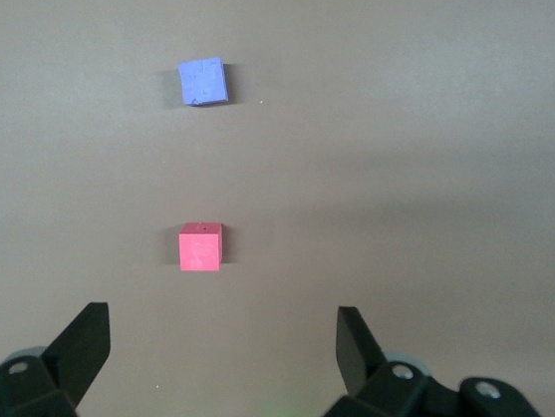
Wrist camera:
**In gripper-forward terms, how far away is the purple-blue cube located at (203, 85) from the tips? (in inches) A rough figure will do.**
About 16 inches

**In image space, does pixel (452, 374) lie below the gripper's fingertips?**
Yes

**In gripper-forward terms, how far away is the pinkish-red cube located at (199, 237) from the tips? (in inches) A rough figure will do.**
About 17 inches

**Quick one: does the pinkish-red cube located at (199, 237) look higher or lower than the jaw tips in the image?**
Higher

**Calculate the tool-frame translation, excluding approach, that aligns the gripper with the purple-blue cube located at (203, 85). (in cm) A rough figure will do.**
5 centimetres to the left, 16 centimetres up

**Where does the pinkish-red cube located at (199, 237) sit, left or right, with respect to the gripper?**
Left

